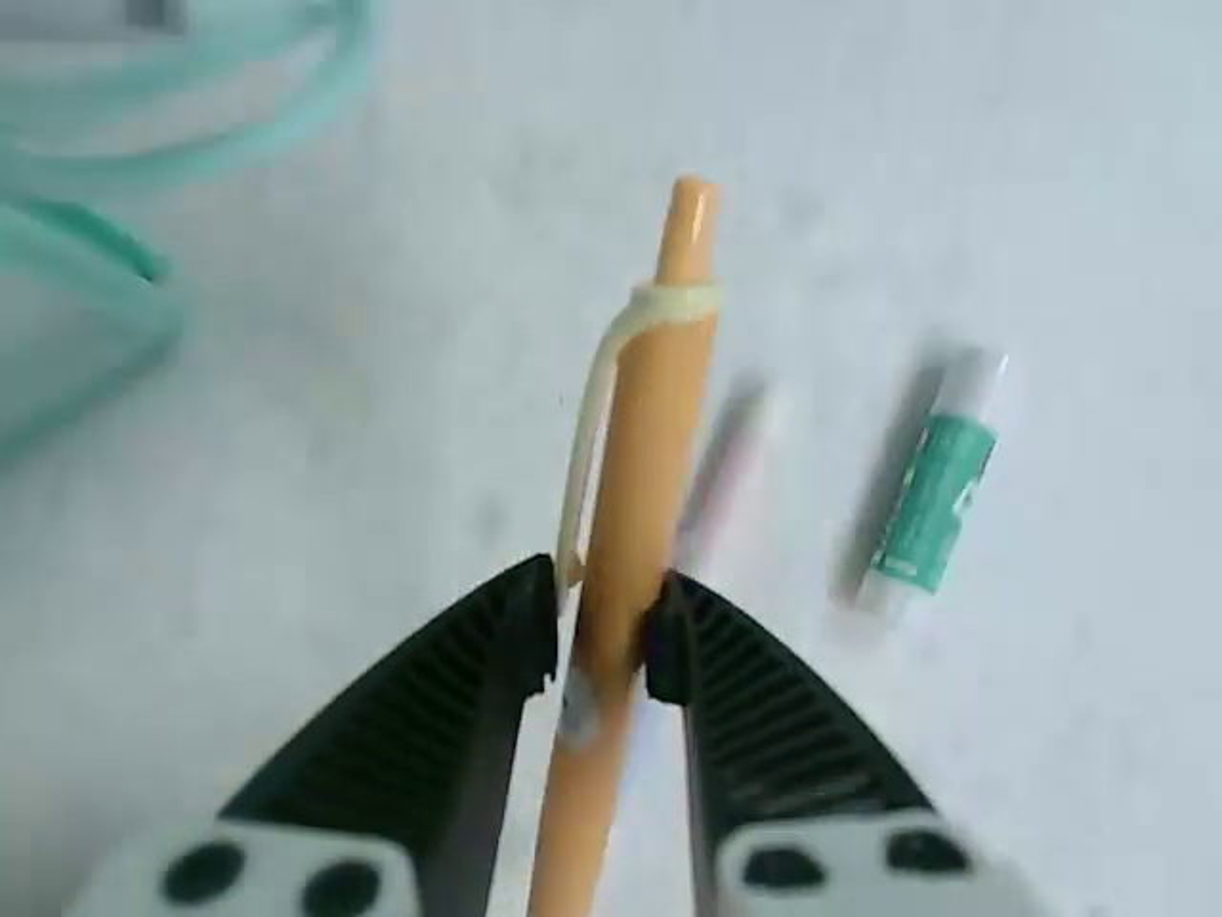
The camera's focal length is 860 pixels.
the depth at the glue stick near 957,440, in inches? ~9.0 inches
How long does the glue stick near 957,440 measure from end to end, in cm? ~7.9 centimetres
